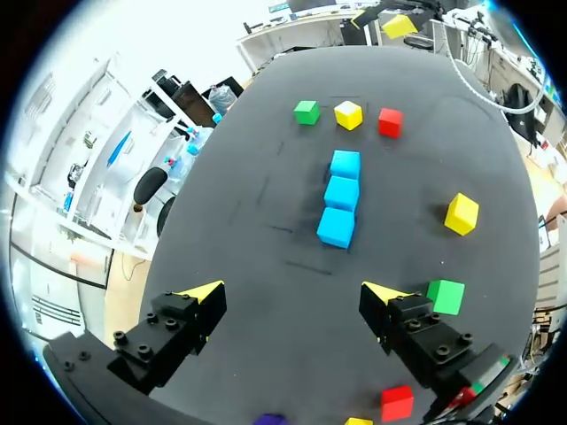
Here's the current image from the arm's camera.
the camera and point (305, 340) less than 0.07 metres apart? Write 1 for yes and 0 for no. 0
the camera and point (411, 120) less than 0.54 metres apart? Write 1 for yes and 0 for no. 1
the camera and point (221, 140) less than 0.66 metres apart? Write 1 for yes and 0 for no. 1
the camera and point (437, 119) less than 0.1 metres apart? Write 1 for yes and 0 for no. 0
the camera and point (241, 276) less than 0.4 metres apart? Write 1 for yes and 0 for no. 1
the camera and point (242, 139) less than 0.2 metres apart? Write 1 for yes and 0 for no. 0
